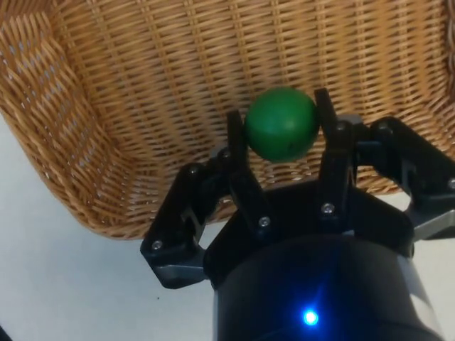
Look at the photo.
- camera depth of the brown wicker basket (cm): 30
